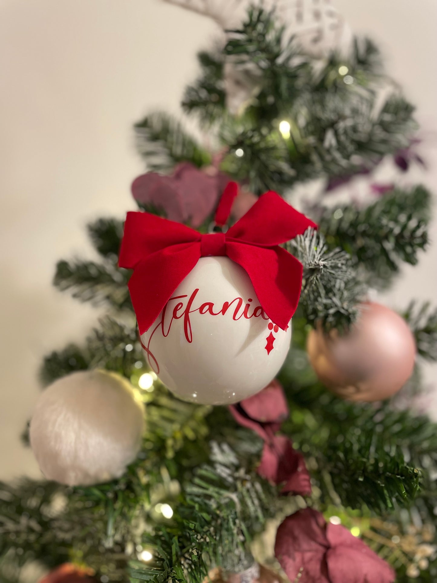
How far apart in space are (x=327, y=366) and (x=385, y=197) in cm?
23

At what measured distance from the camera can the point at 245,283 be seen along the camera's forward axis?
27 cm

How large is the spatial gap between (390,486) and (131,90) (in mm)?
701

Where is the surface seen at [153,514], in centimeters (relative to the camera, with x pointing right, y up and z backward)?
(-7, -25, -45)

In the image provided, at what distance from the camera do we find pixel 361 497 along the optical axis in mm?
327

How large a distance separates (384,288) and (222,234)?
35 centimetres

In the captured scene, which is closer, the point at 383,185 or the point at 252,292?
the point at 252,292

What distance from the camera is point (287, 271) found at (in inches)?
11.1

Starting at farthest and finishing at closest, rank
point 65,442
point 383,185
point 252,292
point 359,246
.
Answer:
point 383,185
point 359,246
point 65,442
point 252,292

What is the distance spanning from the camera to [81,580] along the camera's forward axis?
1.59 ft

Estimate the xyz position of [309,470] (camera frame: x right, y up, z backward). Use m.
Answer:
(0.09, -0.17, -0.39)

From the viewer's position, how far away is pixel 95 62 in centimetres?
67

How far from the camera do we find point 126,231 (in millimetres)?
325

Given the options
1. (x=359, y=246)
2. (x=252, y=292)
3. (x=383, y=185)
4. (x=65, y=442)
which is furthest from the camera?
(x=383, y=185)

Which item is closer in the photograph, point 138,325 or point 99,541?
point 138,325

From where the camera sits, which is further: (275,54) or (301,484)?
(275,54)

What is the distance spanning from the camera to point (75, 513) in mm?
440

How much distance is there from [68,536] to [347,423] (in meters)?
0.35

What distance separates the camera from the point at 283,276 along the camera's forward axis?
28cm

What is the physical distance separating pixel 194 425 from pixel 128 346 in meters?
0.14

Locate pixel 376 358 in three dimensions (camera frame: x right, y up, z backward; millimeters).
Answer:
(143, -60, -361)

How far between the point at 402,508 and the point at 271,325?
271 mm

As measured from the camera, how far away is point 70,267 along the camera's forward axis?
458 mm
